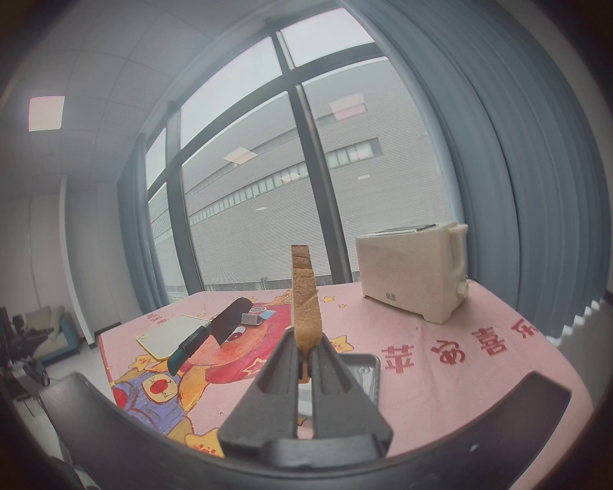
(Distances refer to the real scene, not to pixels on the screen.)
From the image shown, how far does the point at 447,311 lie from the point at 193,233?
1.833 m

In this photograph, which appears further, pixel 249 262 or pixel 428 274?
pixel 249 262

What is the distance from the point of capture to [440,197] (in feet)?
2.115

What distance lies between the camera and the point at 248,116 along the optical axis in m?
1.009

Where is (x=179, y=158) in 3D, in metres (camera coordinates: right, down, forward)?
(-1.292, -0.884, 1.328)

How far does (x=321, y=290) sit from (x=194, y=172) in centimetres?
158.7

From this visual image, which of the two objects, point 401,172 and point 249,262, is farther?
point 249,262

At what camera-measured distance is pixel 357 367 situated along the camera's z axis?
19.0 cm

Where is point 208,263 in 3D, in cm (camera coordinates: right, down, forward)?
(-91.0, 18.3, 141.0)

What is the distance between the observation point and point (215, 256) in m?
1.341

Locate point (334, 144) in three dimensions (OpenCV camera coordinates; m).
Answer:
(0.152, -0.535, 0.803)

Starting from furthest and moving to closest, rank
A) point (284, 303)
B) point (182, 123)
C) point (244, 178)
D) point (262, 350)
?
point (182, 123), point (244, 178), point (284, 303), point (262, 350)

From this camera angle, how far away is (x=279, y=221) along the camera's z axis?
3.397 feet

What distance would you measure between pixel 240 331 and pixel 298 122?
0.966 metres

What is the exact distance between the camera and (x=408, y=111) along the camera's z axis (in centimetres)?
61.1

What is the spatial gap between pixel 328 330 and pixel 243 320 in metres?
0.220

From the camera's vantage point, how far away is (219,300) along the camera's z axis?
2.077ft

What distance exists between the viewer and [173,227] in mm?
1328

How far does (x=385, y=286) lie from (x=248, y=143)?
1.225m

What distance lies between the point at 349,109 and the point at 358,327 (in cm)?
104.6

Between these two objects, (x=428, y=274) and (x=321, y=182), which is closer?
(x=428, y=274)

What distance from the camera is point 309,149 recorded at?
77.8 centimetres

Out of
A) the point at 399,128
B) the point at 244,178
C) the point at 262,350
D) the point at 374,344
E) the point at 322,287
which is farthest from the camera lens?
the point at 244,178
